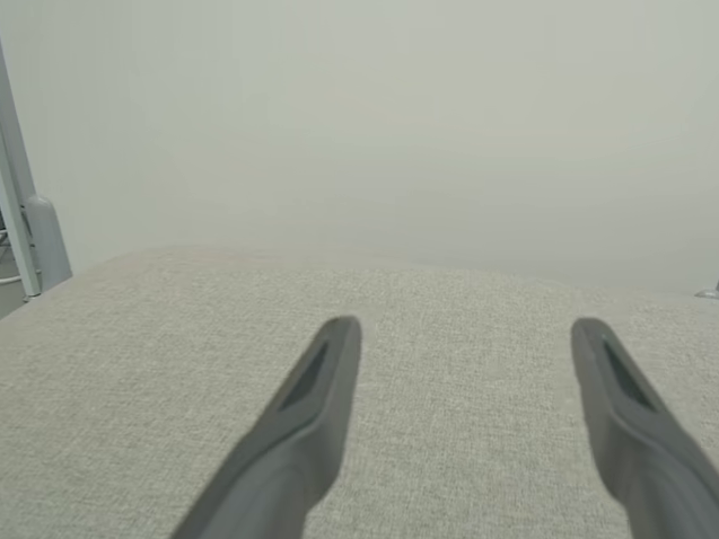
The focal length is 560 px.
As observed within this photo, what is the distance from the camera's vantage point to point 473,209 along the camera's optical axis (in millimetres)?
732

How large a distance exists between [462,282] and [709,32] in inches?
16.96

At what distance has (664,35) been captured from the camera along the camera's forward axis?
1.879 feet

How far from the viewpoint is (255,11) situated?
71.3 centimetres

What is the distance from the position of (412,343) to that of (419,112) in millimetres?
433

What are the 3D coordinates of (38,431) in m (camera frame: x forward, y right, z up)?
(0.296, -0.150, -0.078)

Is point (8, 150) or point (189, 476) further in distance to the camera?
point (8, 150)

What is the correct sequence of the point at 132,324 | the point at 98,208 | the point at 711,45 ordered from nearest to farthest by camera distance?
the point at 132,324 < the point at 711,45 < the point at 98,208

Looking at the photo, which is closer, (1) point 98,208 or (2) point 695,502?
(2) point 695,502

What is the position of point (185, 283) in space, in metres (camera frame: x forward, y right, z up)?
(0.437, -0.122, -0.010)

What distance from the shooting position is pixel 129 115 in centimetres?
84.0

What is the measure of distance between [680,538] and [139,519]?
0.759 ft

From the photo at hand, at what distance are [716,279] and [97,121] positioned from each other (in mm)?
878

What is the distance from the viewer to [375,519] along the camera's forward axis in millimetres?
228

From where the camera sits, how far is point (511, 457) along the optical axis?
0.25m

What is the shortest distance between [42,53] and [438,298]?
70.9 centimetres

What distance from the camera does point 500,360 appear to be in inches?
12.76

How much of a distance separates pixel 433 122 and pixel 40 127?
22.65 inches

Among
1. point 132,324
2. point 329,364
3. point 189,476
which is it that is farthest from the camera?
point 132,324

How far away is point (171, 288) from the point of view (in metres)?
0.43

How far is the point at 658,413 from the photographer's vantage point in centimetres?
7.3

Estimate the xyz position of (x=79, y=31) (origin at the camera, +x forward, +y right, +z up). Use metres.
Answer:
(0.803, -0.351, 0.306)
